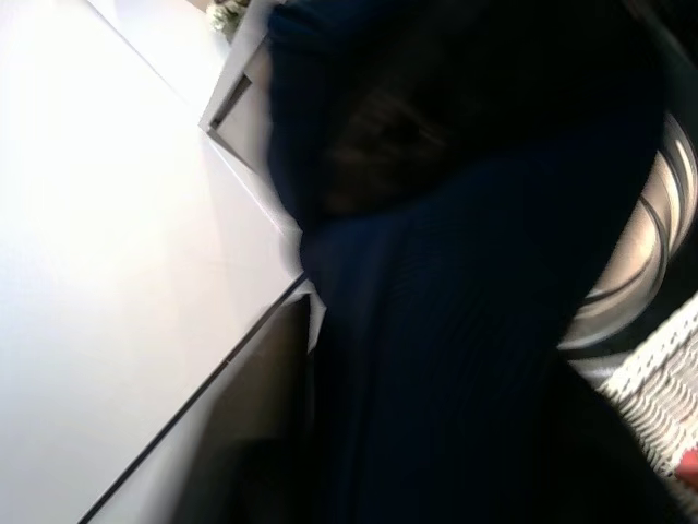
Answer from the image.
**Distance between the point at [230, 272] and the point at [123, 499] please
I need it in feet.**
about 3.2 feet

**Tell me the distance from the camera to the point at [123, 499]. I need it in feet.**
about 5.4 feet

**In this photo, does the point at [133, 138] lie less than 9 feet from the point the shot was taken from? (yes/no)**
yes

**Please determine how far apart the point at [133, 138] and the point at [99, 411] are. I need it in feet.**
about 3.5 feet

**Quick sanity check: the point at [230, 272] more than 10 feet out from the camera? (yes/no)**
no

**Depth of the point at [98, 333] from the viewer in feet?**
about 5.4 feet

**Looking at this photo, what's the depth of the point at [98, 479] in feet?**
about 5.7 feet

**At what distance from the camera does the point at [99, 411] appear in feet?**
about 5.6 feet

